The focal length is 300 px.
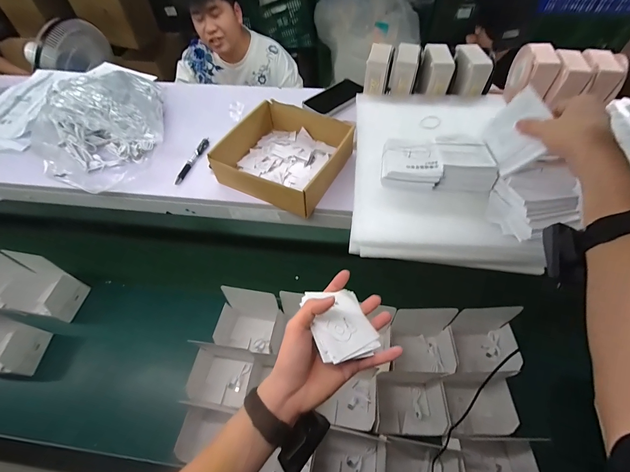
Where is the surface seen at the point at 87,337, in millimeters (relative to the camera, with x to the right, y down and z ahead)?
(-731, 328, 966)

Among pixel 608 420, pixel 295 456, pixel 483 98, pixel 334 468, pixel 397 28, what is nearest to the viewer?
pixel 608 420

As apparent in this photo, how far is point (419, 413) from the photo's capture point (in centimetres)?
73.9

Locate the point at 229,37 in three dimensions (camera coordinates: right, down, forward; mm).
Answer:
(-309, -717, 1083)

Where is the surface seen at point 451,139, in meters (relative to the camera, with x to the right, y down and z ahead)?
(0.226, -0.161, 0.498)

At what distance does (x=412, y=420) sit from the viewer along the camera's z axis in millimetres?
731

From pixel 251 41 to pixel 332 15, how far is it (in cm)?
132.3

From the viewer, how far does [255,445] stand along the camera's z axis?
1.093ft

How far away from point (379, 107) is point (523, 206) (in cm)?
32.5

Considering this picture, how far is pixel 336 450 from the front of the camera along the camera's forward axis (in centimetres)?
70.4

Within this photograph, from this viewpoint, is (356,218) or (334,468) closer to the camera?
(356,218)

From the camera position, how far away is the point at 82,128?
2.054ft

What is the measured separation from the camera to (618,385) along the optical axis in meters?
0.27

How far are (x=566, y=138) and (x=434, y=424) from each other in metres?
0.68

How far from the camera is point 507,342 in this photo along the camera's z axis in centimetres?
78.8

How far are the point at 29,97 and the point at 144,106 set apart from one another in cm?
37.3

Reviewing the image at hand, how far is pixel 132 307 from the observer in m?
0.99

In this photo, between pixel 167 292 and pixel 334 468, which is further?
pixel 167 292

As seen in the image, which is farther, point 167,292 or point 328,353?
point 167,292

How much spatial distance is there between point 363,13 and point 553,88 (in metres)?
1.95

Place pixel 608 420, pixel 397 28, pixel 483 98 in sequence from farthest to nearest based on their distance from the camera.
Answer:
pixel 397 28, pixel 483 98, pixel 608 420

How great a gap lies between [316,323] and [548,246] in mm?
299

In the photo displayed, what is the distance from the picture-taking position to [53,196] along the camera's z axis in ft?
2.22
